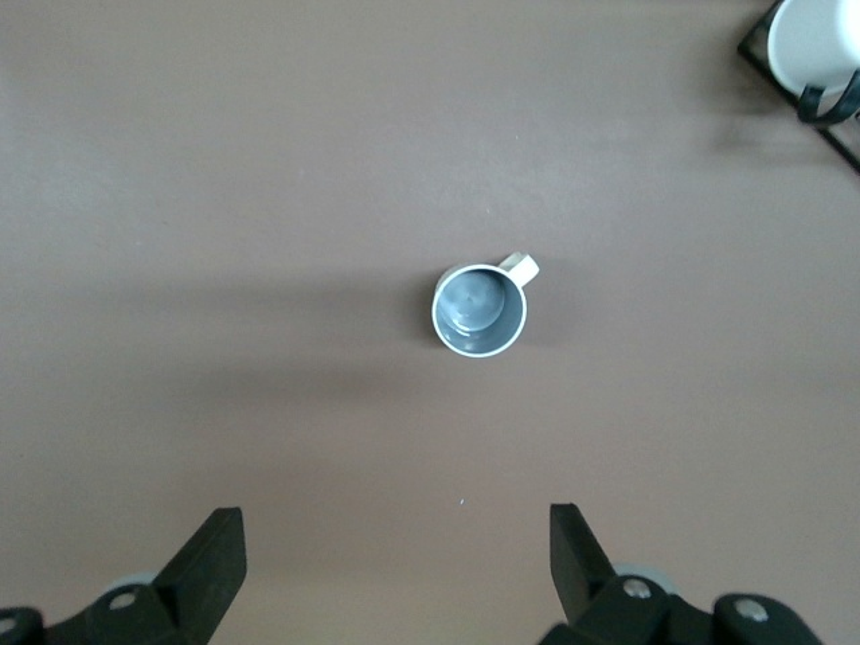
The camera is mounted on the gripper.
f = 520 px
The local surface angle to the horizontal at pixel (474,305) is 4 degrees.
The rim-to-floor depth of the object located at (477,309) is 67mm.
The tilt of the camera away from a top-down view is 10 degrees.
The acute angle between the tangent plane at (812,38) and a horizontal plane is 87 degrees.
